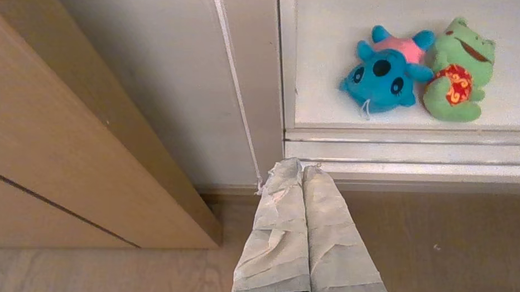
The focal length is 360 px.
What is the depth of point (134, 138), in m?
0.32
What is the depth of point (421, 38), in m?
0.71
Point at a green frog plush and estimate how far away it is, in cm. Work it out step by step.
Pixel: (462, 51)
Edge pixels: (452, 121), (466, 21)
Span in pixels = sqrt((466 - 452)^2 + (121 - 21)^2) = 101 px
Real span: about 19.5 cm
Depth = focal length * real span / span in pixels = 360 * 19.5 / 101 = 69.5 cm
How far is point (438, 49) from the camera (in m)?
0.69
